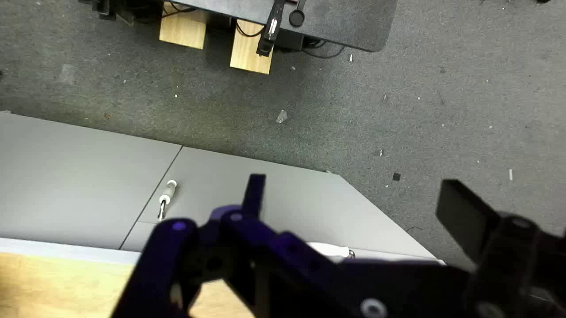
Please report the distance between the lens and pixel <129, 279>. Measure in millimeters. 89
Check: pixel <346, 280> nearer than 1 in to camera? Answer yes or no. No
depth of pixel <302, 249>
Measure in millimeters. 95
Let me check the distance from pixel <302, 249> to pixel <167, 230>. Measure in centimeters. 4.8
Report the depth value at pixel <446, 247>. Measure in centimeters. 135.8
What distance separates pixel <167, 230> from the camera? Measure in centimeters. 11.0
